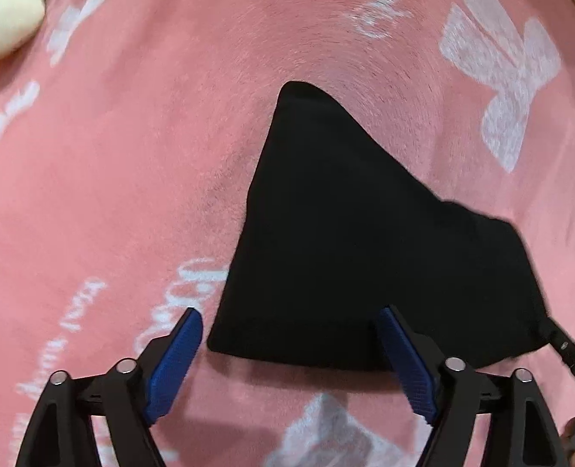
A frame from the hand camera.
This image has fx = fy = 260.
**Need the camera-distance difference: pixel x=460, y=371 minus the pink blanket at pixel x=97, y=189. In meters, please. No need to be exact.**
Roughly -0.11 m.

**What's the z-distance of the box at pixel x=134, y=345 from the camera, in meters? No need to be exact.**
Not in view.

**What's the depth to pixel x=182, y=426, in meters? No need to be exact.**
Roughly 0.11 m.

